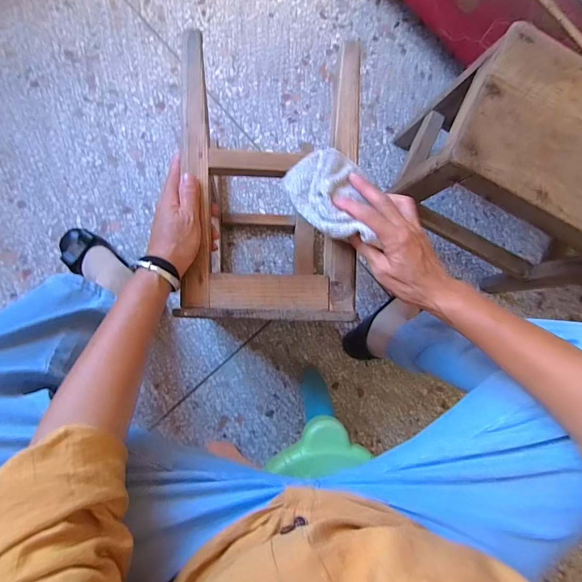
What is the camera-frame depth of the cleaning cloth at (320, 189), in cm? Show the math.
Opposite edges: (319, 149), (342, 240)
Real size across the view ≈ 10.2 cm
Apparent size = √((342 - 319)² + (240 - 149)²) = 94 px
Focal length ≈ 370 px
Depth = focal length × real size / apparent size = 370 × 10.2 / 94 = 40.1 cm
